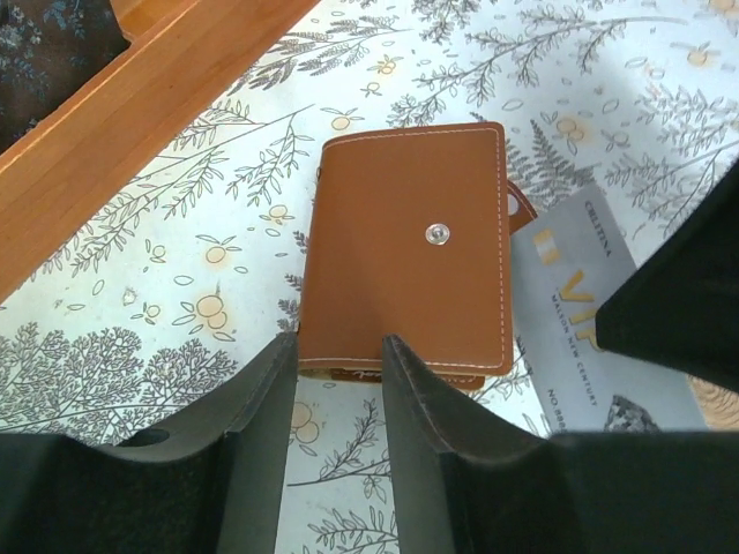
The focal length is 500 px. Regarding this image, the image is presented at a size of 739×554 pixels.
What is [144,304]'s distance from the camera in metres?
0.21

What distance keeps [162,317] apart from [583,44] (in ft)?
0.80

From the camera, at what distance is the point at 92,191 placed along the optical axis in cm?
21.9

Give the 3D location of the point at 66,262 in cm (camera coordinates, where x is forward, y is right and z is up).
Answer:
(21.8, -13.8, 0.7)

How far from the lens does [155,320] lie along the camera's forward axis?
0.20 meters

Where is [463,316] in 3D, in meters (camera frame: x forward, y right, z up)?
(0.167, 0.031, -0.013)

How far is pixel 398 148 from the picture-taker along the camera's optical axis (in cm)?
19.7

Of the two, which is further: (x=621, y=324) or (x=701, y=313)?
(x=621, y=324)

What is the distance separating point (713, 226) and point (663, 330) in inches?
1.20

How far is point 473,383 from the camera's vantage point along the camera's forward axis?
0.18m

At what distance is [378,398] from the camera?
18.9 cm

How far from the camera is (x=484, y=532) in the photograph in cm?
5.5

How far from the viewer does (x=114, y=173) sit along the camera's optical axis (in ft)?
0.73

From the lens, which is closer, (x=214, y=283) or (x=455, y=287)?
(x=455, y=287)

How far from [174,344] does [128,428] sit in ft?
0.12

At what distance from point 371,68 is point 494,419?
0.21m

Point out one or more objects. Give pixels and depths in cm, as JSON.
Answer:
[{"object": "orange tray", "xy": [87, 150], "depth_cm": 20.5}, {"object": "brown leather card holder", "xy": [407, 254], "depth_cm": 17.9}, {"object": "grey credit card", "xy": [577, 312], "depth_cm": 16.5}]
